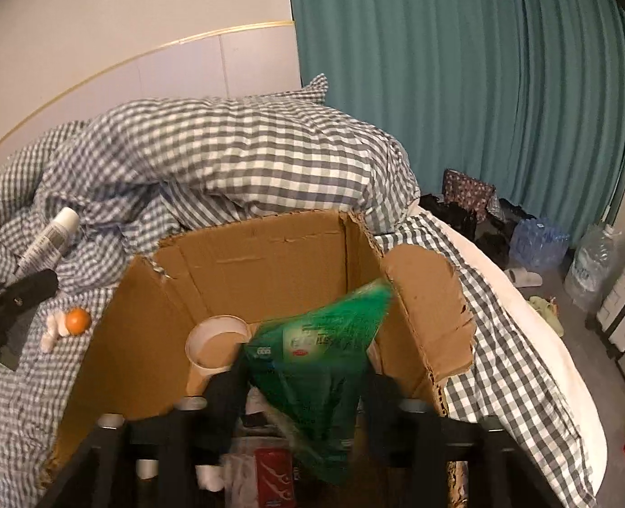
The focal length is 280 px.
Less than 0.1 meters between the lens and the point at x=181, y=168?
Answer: No
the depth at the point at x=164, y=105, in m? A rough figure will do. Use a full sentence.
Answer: The point at x=164, y=105 is at a depth of 0.31 meters.
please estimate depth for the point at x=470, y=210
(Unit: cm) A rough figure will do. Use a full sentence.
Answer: The point at x=470, y=210 has a depth from the camera of 159 centimeters.
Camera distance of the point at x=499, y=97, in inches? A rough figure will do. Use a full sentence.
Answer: The point at x=499, y=97 has a depth from the camera of 53 inches.
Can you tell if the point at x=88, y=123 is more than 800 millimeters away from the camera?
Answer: No
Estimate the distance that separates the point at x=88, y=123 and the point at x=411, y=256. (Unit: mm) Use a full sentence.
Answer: The distance from the point at x=88, y=123 to the point at x=411, y=256 is 514 millimeters.
